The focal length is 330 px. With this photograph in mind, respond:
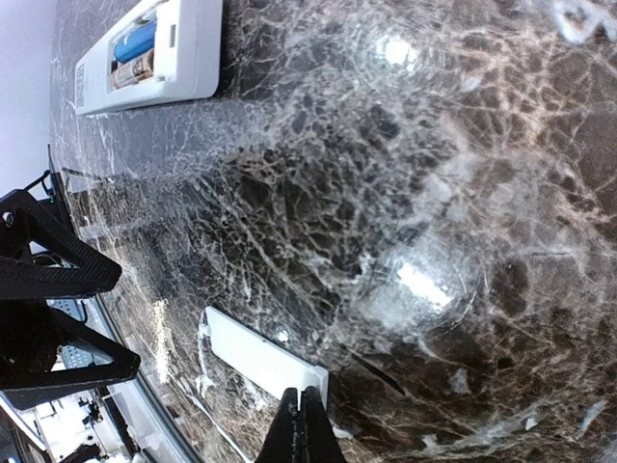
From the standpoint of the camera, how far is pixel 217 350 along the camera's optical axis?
135 mm

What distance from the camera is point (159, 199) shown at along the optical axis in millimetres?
142

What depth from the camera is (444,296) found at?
6.0 cm

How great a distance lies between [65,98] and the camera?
0.314 m

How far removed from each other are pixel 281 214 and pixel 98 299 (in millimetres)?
375

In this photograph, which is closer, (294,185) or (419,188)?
(419,188)

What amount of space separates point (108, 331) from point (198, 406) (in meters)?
0.243

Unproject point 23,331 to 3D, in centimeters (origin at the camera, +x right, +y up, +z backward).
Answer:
(-15.3, -5.5, -13.3)

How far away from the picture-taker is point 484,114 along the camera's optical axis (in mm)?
47

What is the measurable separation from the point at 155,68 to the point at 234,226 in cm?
5.5

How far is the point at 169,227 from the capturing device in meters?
0.140

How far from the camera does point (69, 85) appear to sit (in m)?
0.283

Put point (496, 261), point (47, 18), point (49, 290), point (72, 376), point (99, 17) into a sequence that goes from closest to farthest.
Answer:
1. point (496, 261)
2. point (49, 290)
3. point (72, 376)
4. point (99, 17)
5. point (47, 18)

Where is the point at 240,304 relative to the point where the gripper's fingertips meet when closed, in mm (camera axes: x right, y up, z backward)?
(-21, 27, -19)

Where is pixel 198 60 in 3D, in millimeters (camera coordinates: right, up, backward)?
(-28, 48, -81)

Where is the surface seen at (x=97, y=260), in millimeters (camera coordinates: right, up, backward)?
(-84, -12, -120)

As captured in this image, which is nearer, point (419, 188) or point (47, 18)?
point (419, 188)

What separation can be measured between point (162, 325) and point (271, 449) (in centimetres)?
14.5

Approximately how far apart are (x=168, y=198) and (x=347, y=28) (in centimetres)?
10.4

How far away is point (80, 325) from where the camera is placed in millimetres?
152

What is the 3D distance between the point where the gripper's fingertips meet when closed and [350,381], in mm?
20

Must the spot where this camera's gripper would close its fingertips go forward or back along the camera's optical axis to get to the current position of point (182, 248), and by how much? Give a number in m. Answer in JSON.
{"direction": "forward", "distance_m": 0.041}

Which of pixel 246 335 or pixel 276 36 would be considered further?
pixel 246 335

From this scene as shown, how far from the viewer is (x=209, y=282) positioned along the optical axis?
0.407 feet

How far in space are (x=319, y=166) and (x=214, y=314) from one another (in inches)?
3.19

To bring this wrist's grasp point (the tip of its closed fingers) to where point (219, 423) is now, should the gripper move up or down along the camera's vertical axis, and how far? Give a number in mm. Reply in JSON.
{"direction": "down", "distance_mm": 57}

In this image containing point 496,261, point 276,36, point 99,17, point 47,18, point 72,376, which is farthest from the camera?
point 47,18
